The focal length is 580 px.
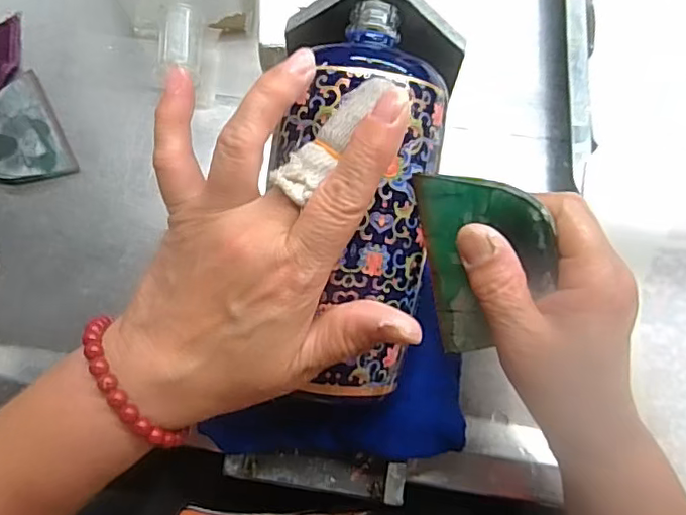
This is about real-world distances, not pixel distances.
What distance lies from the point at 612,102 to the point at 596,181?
64 mm

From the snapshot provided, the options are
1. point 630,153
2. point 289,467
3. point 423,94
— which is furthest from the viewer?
point 630,153

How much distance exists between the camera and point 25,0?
0.428 metres

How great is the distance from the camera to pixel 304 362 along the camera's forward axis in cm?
23.4

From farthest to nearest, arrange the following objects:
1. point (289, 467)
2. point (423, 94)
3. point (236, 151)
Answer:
point (289, 467) > point (423, 94) > point (236, 151)

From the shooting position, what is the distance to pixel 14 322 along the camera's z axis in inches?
14.70

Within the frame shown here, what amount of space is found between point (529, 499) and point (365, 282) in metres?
0.182

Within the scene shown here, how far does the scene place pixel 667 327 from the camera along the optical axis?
367 mm

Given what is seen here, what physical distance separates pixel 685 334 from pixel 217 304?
0.301 metres

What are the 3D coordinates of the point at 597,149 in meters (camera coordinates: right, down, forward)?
(0.164, -0.069, 0.379)

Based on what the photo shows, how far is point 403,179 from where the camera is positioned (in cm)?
26.1

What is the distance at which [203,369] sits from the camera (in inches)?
8.89

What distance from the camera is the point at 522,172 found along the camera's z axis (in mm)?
389

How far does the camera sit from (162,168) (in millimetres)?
239

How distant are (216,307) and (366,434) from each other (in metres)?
0.133

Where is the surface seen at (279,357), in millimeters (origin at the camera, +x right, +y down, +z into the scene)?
(-25, 40, 229)

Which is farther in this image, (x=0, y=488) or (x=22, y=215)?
(x=22, y=215)

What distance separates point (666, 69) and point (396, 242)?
0.270 meters

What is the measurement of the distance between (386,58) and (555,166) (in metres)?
0.160

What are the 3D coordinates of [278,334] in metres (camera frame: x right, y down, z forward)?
(-0.025, 0.030, 0.225)

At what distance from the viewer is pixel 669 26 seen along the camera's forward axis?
41.3 cm

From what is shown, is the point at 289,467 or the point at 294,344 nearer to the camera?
the point at 294,344

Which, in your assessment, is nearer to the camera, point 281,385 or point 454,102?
point 281,385
